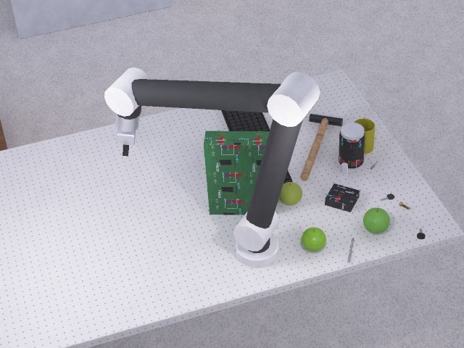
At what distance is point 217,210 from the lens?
2.925m

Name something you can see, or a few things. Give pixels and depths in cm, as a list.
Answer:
- jar [351,145]: 299.5 cm
- hammer [318,140]: 314.2 cm

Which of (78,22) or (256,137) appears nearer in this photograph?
(256,137)

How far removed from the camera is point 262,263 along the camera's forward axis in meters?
2.752

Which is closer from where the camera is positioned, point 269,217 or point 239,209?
point 269,217

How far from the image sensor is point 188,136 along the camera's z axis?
322.7 centimetres

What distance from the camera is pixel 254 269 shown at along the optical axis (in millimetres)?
2761

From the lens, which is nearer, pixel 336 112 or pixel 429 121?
pixel 336 112

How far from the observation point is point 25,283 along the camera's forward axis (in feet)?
9.065

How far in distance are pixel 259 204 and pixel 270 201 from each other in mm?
35

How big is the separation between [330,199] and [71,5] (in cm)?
249.0

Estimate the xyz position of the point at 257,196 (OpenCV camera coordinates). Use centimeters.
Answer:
(6.9, 6.0, 260.4)

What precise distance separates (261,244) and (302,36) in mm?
2362

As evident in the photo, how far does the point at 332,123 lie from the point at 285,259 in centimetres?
62.9

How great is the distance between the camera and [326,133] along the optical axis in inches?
126.14

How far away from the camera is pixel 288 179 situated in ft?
9.914

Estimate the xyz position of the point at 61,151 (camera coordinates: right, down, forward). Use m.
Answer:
(-0.564, -0.073, 3.199)

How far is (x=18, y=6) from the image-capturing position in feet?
15.912
